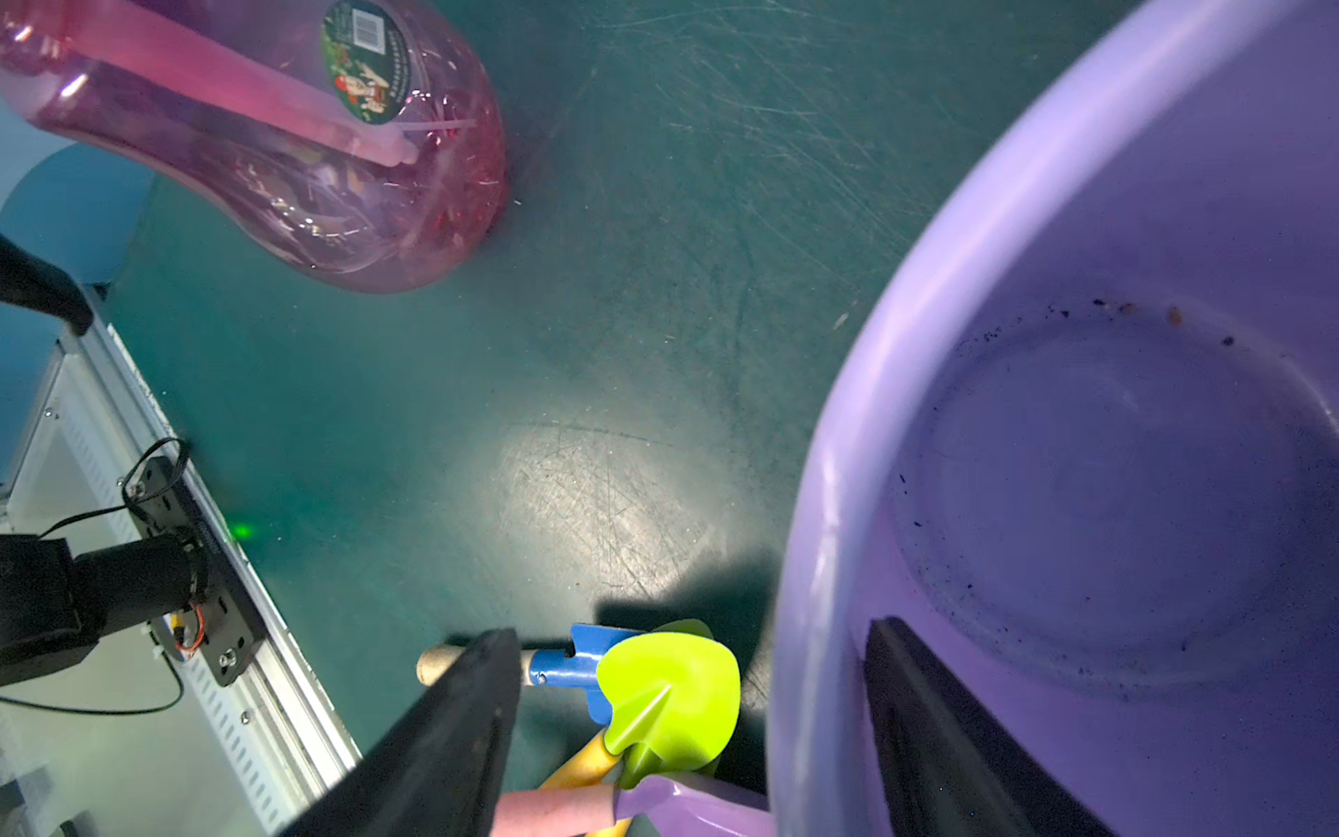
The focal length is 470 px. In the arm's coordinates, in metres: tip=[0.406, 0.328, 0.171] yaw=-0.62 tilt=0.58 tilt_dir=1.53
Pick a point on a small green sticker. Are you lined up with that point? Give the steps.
Small green sticker: pixel (365, 50)
Going straight down, the gripper lands at: (784, 508)
Error right in the image ≈ -0.146 m
Error up in the image ≈ 0.177 m
Image right, in the arm's axes = (cos(yaw), sin(yaw)) = (cos(-0.62), sin(-0.62)) = (0.814, -0.581)
Image up, in the arm's axes = (-sin(yaw), cos(yaw)) = (0.581, 0.814)
Move = error right × image right + error up × image up = -0.146 × (0.814, -0.581) + 0.177 × (0.581, 0.814) = (-0.016, 0.229) m
New position = tip + move = (0.406, 0.328) + (-0.016, 0.229) = (0.390, 0.557) m
Distance to move = √((-0.016)² + 0.229²) = 0.230 m
Lined up (within 0.02 m)? 0.230 ≥ 0.02, so no
